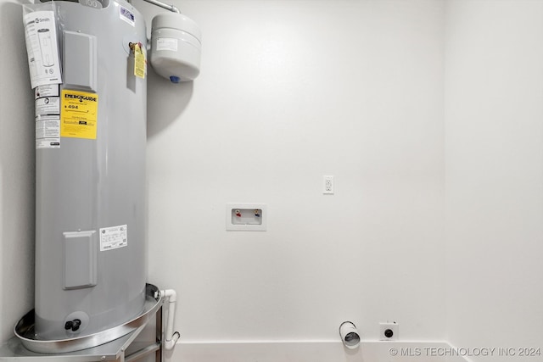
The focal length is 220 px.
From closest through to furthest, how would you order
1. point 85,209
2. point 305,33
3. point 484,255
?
point 85,209 → point 484,255 → point 305,33

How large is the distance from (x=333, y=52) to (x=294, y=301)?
4.69ft

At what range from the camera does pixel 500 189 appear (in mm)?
987

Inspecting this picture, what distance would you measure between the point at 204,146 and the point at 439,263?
1.51m

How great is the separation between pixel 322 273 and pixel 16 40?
1.69m

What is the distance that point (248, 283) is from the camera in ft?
4.11

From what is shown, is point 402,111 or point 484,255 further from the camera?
point 402,111

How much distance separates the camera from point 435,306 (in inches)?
51.0

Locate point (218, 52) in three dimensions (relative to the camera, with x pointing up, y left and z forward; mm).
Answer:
(716, 294, 1239)

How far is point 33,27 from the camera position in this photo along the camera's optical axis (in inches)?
29.8

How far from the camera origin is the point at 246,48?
1249mm

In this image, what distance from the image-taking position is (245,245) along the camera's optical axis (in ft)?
4.12

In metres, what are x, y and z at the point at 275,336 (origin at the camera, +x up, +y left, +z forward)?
(-0.87, -0.02, 1.25)

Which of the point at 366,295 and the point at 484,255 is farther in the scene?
the point at 366,295

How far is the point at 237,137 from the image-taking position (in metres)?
1.25

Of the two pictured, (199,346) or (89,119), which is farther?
(199,346)

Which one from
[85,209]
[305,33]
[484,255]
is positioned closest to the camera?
[85,209]

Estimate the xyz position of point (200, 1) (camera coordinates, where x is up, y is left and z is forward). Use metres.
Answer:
(0.99, 0.39, 1.23)

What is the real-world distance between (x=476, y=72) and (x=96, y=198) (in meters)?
1.79

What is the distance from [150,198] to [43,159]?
488 millimetres

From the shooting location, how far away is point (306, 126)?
127 centimetres

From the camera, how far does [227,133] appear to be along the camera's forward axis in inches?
49.0

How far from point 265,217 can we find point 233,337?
69 centimetres
